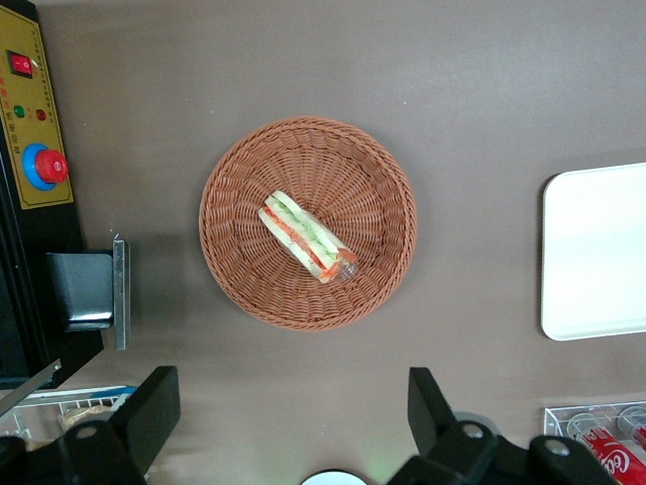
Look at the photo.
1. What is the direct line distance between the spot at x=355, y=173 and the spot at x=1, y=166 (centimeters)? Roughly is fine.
about 42 centimeters
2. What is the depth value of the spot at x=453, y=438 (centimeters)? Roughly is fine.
about 10 centimeters
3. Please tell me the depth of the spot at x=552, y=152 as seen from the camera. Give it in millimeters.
about 553 millimeters
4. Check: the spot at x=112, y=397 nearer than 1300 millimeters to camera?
yes
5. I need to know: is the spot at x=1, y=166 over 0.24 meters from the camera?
yes
